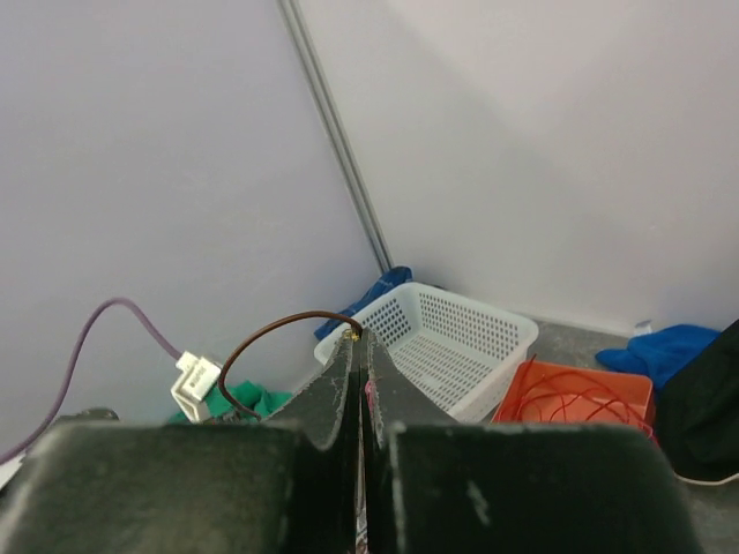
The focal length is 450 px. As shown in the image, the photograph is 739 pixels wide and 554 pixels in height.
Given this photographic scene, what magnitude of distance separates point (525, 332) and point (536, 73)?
1.281ft

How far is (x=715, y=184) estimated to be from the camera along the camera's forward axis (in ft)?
1.885

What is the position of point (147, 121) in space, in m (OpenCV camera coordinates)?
(-0.377, -0.268, 0.766)

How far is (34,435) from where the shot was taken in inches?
28.37

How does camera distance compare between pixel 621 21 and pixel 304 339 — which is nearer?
pixel 621 21

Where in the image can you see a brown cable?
(277,323)

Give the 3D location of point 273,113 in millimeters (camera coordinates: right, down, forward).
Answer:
(-192, -334, 914)

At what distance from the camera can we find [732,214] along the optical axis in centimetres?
58.0

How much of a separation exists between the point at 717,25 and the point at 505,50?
0.842ft

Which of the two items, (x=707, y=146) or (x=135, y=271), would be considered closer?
(x=707, y=146)

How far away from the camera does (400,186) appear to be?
977 millimetres

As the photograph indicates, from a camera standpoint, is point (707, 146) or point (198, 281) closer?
point (707, 146)

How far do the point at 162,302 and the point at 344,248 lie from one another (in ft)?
1.405

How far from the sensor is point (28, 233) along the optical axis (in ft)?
2.233

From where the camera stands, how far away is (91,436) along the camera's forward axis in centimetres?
3.4

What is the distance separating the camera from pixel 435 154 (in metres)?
0.861

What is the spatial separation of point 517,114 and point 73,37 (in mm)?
697

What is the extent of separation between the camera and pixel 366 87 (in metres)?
0.886
